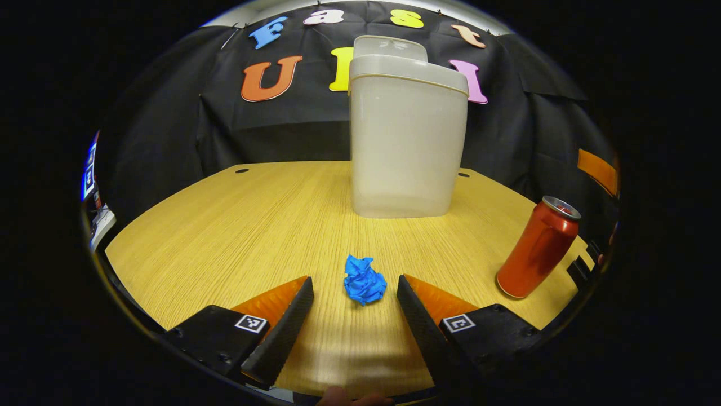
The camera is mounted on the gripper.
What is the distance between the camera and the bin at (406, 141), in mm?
227 millimetres

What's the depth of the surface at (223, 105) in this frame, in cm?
53.3 centimetres

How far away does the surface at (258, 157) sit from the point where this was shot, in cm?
67.0 centimetres

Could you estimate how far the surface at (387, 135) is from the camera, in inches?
8.8 inches

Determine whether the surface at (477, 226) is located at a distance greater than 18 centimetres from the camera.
yep

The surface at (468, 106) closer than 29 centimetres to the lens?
nope

